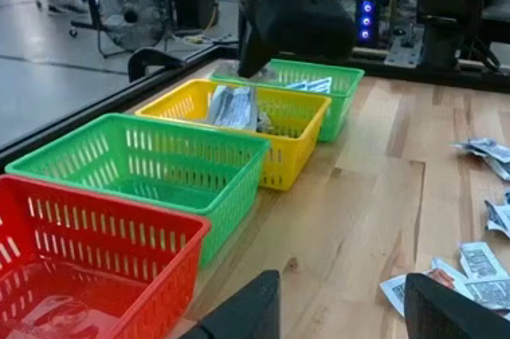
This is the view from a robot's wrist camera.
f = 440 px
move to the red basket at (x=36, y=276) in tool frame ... Left by 0.198 m, down by 0.087 m and forward by 0.169 m
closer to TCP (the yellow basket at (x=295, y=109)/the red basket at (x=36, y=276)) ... The red basket
